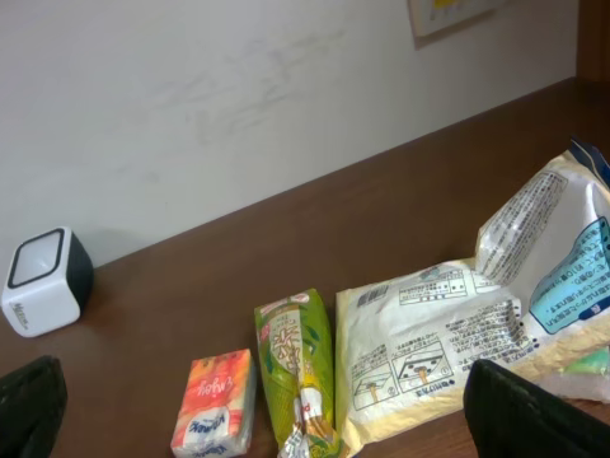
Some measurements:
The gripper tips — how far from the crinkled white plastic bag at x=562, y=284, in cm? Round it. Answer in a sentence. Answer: Measured at the fingertips, my distance to the crinkled white plastic bag at x=562, y=284 is 18 centimetres.
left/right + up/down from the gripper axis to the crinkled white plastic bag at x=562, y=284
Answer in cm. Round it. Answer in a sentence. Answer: The in-plane displacement from the gripper axis to the crinkled white plastic bag at x=562, y=284 amounts to 14 centimetres right and 4 centimetres down.
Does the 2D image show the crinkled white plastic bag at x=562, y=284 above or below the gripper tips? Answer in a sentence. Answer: In the 2D image, the crinkled white plastic bag at x=562, y=284 is above the gripper tips.
